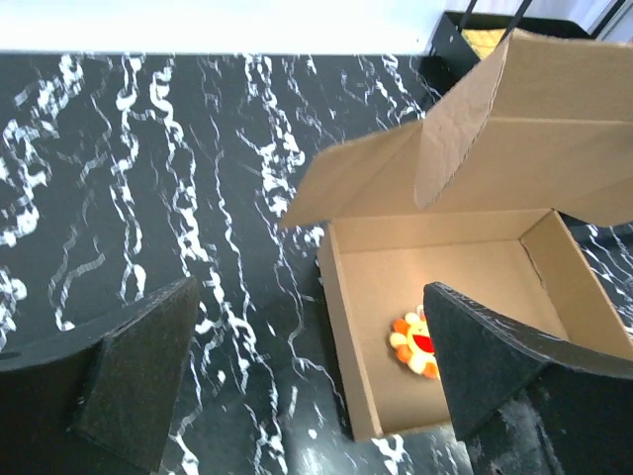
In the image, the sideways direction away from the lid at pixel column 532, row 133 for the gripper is left.
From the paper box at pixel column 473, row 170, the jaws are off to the left as seen in the photo.
